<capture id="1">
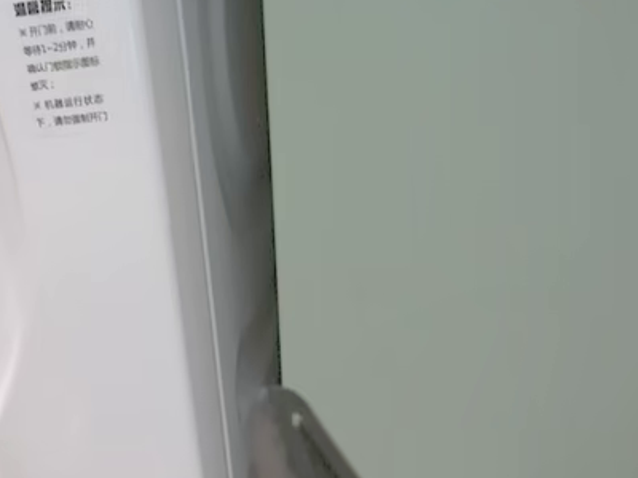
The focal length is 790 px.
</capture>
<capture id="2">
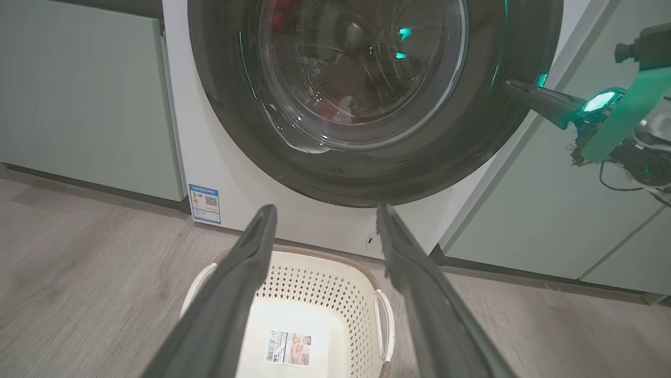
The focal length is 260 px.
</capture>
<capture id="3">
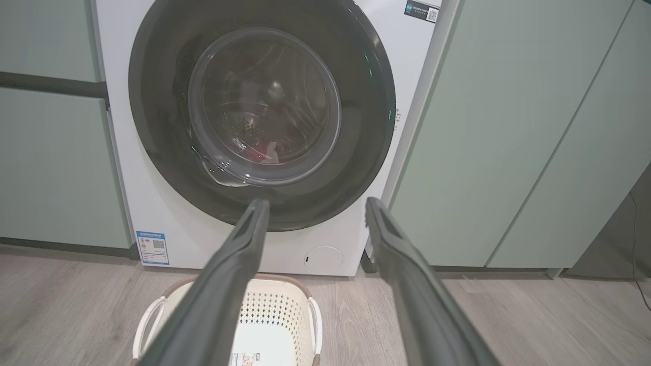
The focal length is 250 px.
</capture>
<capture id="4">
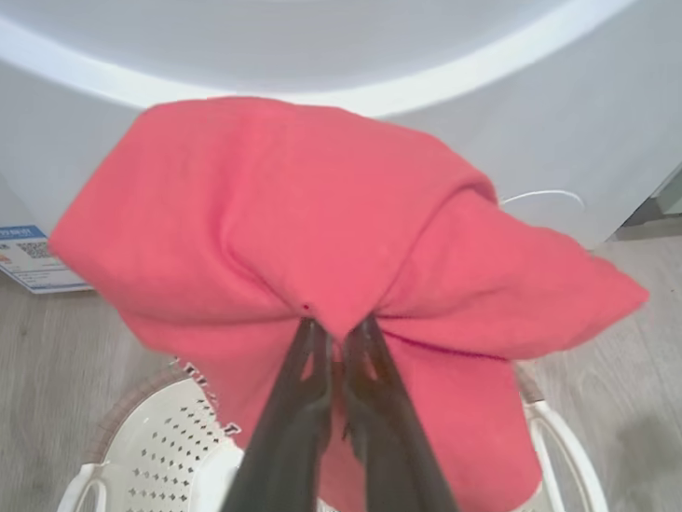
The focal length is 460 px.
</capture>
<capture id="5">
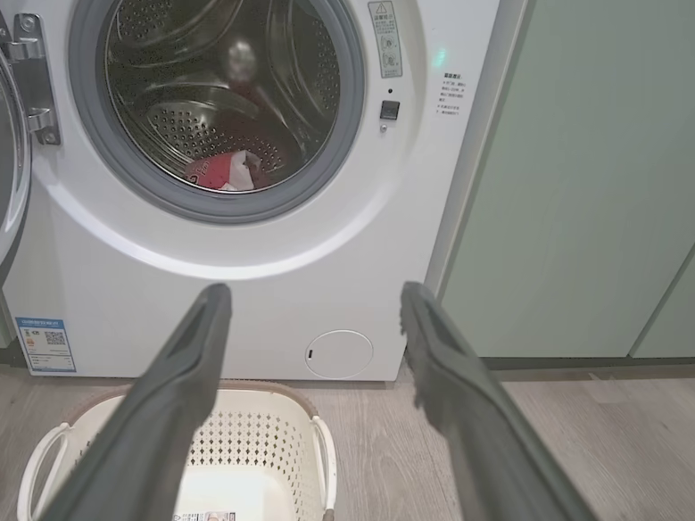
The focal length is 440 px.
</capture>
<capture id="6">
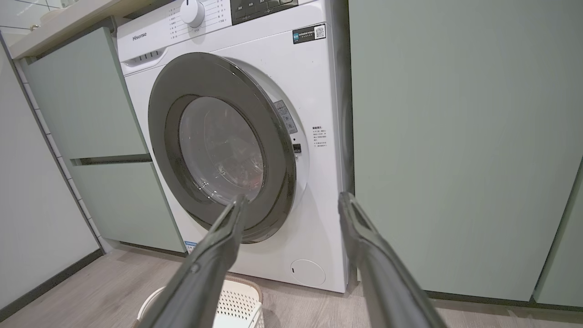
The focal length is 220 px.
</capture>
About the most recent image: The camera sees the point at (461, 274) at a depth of fifty-four centimetres.
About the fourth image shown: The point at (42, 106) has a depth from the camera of twenty-seven centimetres.
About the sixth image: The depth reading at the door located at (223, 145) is sixty-five centimetres.
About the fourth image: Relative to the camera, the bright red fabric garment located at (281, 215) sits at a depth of nine centimetres.
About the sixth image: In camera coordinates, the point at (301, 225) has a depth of sixty-three centimetres.
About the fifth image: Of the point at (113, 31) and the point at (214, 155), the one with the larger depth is the point at (214, 155).
